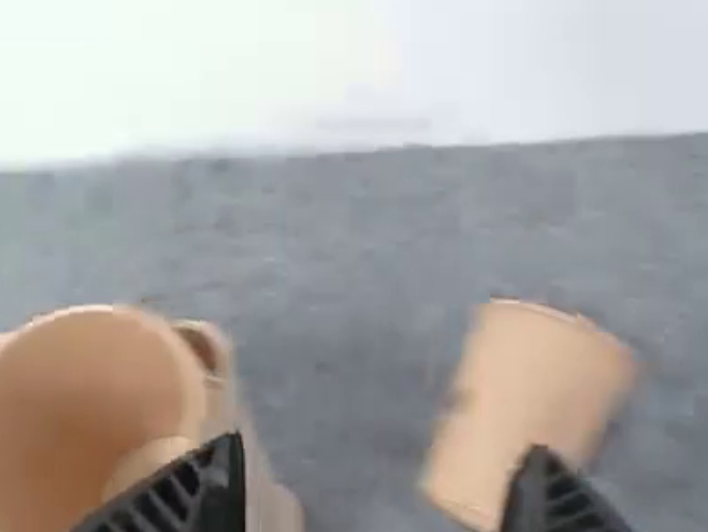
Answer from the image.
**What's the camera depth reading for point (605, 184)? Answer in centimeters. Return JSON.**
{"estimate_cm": 44.2}

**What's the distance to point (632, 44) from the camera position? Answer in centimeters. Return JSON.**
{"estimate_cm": 42.5}

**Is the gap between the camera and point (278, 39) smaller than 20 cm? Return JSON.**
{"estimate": false}

